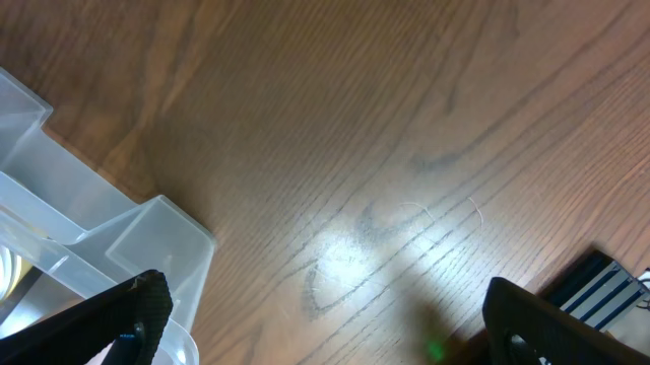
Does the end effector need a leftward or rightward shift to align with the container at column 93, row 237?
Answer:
left
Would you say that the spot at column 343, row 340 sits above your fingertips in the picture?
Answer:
no
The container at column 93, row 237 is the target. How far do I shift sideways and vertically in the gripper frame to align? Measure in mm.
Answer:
left by 198; down by 90
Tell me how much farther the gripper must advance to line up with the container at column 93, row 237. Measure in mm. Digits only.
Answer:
163
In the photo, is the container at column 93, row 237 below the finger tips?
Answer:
no
